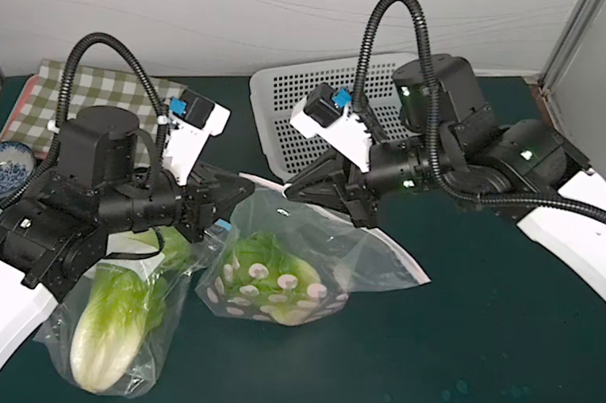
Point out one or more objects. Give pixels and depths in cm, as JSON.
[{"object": "blue white porcelain bowl", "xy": [3, 174], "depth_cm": 106.7}]
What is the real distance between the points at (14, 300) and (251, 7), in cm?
78.8
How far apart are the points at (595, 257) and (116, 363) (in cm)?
61.9
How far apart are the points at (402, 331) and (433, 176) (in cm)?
46.6
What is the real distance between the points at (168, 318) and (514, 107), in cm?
82.0
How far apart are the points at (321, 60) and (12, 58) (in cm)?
65.0
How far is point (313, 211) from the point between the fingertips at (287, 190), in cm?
3.7
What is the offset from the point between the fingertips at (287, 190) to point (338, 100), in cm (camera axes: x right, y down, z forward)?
4.2, -9.5, -10.0
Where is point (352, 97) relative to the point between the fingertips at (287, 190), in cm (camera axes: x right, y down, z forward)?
5.4, -9.7, -11.1
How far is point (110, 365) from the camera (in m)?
0.796
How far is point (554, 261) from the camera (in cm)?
48.5
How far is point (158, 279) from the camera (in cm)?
85.2
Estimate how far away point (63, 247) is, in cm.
47.7
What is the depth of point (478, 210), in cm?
47.8
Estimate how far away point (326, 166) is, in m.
0.599
